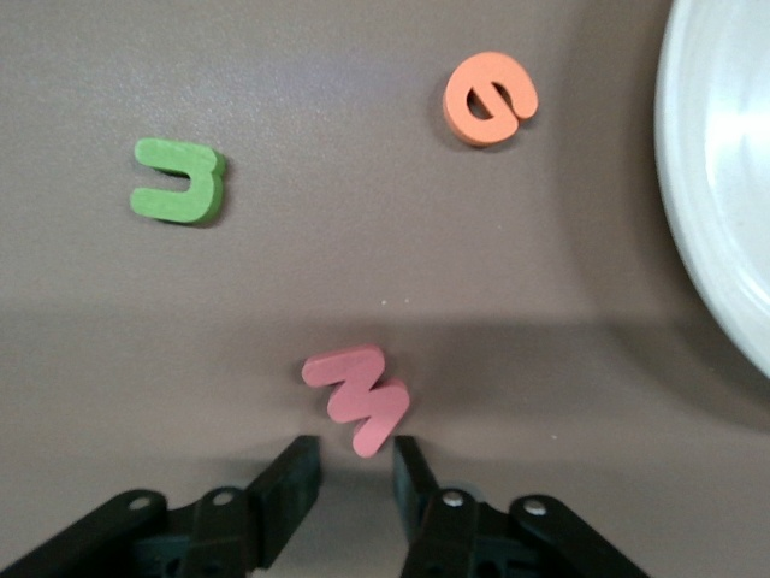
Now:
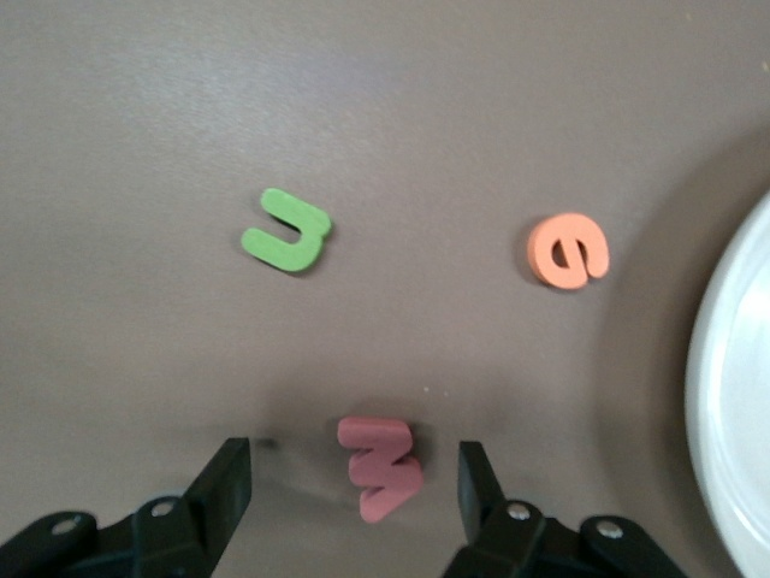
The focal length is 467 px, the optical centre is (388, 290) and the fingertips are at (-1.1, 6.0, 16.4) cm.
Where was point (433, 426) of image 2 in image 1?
[405, 336]
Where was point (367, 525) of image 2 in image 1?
[366, 459]
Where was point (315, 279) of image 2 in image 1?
[228, 223]
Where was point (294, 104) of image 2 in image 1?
[138, 41]
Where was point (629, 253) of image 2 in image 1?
[560, 77]
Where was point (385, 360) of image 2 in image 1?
[330, 284]
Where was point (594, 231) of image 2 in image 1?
[510, 66]
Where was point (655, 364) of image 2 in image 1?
[627, 194]
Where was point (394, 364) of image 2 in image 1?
[340, 285]
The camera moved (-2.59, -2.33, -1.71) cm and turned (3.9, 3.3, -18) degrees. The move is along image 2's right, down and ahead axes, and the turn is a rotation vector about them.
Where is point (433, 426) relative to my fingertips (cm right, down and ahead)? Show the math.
Match in image 1: (405, 336)
Lens distortion: small
Without the rotation = (405, 336) rotated by (-3.9, -3.3, 18) degrees = (358, 367)
Parallax in x = 358 − 433 = -75 px
Pixels from centre = 358 − 388 = -30 px
Depth = (focal length × move right − pixels from centre × move ahead) / parallax = (467 × (-2.59) − (-30) × (-1.71)) / (-75) = (-1209.53 − 51.3) / (-75) = -1260.83 / (-75) = 16.8 cm
Right of the camera = (x − centre x) × depth / focal length = (433 − 388) × 16.8 / 467 = 1.6 cm
Down from the camera = (y − centre y) × depth / focal length = (426 − 290) × 16.8 / 467 = 4.9 cm
From the fingertips = (right, down, depth) − fingertips = (1.6, 4.9, 16.8) − (-1.1, 6.0, 16.4) = (2.7, -1.1, 0.4) cm
Would closing now pinch that exact spot? maybe
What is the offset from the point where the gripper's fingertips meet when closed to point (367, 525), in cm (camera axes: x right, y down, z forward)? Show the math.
Match in image 1: (366, 459)
Lens distortion: small
Without the rotation = (366, 459) rotated by (-3.9, -3.3, 18) degrees = (280, 477)
Parallax in x = 280 − 367 = -87 px
Pixels from centre = 280 − 388 = -108 px
Depth = (focal length × move right − pixels from centre × move ahead) / parallax = (467 × (-2.59) − (-108) × (-1.71)) / (-87) = (-1209.53 − 184.68) / (-87) = -1394.21 / (-87) = 16.0 cm
Right of the camera = (x − centre x) × depth / focal length = (367 − 388) × 16.0 / 467 = -0.7 cm
Down from the camera = (y − centre y) × depth / focal length = (525 − 290) × 16.0 / 467 = 8.1 cm
From the fingertips = (right, down, depth) − fingertips = (-0.7, 8.1, 16.0) − (-1.1, 6.0, 16.4) = (0.4, 2.1, -0.4) cm
Would closing now pinch that exact spot? no
